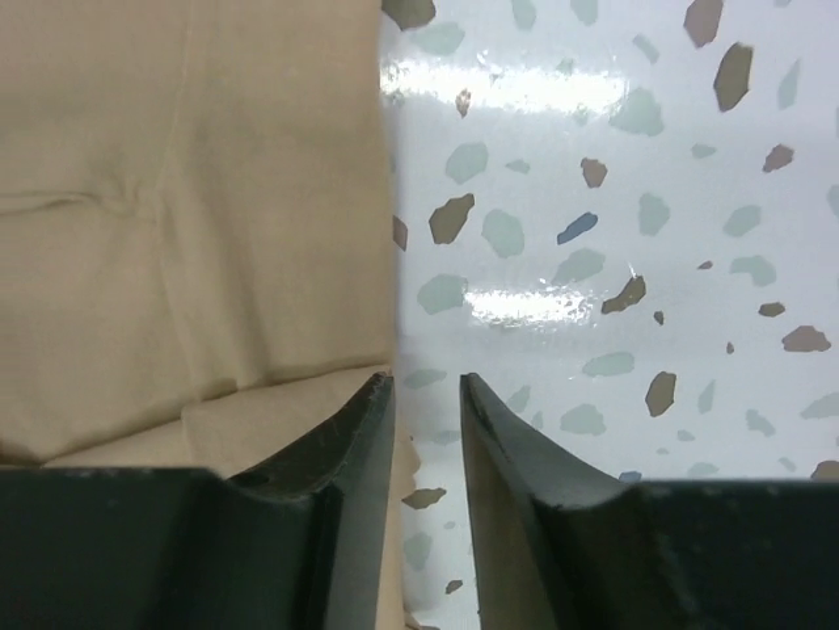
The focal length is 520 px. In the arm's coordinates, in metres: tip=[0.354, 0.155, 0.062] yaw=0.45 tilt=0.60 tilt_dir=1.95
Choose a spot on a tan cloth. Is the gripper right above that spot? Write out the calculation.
Tan cloth: at (197, 252)
Going straight down, the gripper lands at: (420, 334)
Gap right in the picture ≈ -0.080 m
Gap up in the picture ≈ 0.033 m
Picture right, in the arm's axes = (cos(yaw), sin(yaw)) = (cos(0.45), sin(0.45)) = (0.900, 0.435)
Picture up, in the arm's axes = (-sin(yaw), cos(yaw)) = (-0.435, 0.900)
Move = gap right · picture right + gap up · picture up = -0.080 · (0.900, 0.435) + 0.033 · (-0.435, 0.900) = (-0.086, -0.005) m
Target = tip + move = (0.354, 0.155) + (-0.086, -0.005) = (0.268, 0.150) m
Distance to move = √((-0.086)² + (-0.005)²) = 0.086 m
Lined up (within 0.02 m)? 0.086 ≥ 0.02, so no
